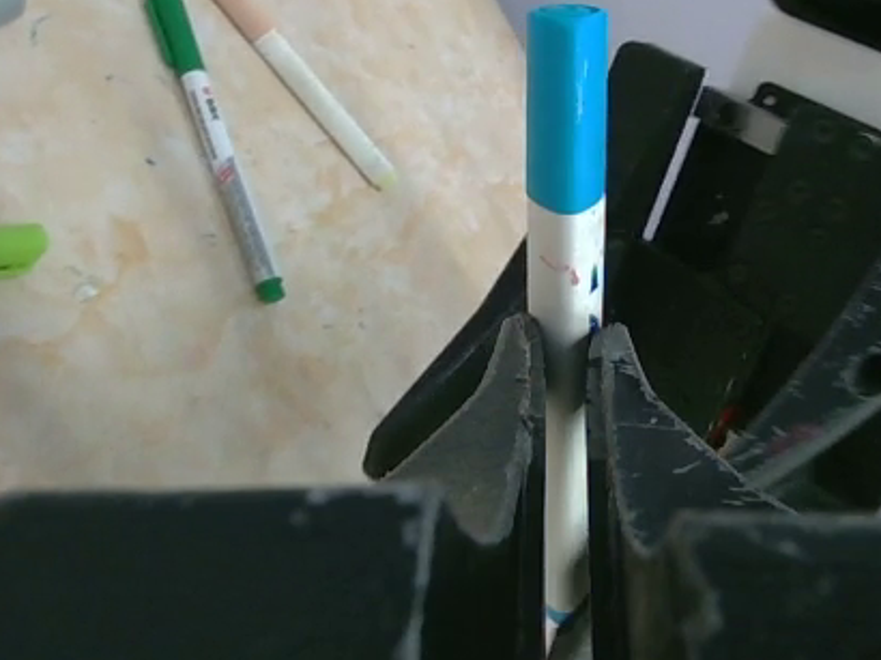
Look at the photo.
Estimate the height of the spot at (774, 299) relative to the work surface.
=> 19.0 cm.
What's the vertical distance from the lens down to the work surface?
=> 23.8 cm.
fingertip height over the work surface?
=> 17.0 cm.
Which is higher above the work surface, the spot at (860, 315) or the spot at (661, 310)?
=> The spot at (860, 315).
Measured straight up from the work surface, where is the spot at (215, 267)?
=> 0.0 cm.
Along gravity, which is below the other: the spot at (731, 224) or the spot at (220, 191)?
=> The spot at (220, 191).
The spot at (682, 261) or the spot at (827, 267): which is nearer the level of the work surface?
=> The spot at (682, 261).
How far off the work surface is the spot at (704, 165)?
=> 18.6 cm.
